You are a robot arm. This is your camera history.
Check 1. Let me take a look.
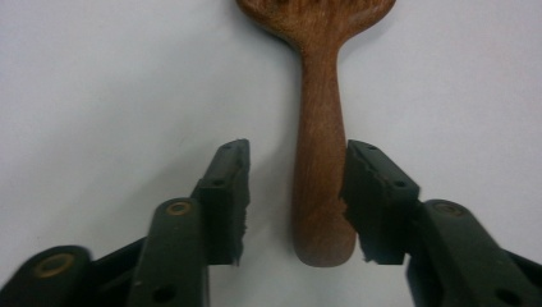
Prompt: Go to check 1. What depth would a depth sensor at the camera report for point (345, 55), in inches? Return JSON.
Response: {"estimate_in": 5.8}

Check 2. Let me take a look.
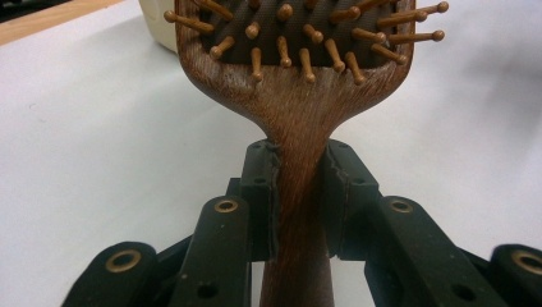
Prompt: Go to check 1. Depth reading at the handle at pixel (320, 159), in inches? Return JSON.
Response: {"estimate_in": 5.0}

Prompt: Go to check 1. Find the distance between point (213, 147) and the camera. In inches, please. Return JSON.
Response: {"estimate_in": 5.6}

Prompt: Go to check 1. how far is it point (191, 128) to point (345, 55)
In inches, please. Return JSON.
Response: {"estimate_in": 3.5}

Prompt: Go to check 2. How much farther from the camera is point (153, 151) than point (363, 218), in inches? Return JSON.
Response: {"estimate_in": 4.9}

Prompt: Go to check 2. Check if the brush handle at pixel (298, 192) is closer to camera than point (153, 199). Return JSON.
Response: {"estimate": true}

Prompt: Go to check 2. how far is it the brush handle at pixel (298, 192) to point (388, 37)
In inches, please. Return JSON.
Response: {"estimate_in": 2.3}

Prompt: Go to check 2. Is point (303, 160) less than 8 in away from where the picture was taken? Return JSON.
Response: {"estimate": true}

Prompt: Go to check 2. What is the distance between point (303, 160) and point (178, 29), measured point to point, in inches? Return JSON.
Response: {"estimate_in": 2.3}

